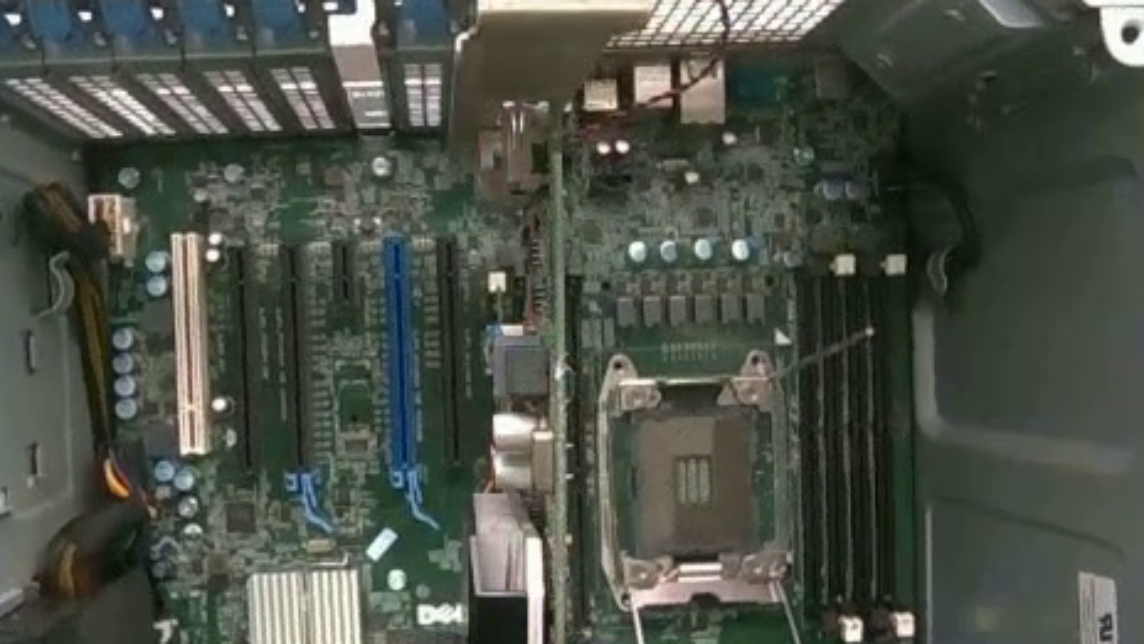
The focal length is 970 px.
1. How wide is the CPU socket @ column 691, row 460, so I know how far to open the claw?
about 7.7 cm
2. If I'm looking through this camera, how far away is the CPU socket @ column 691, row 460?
about 38.9 cm
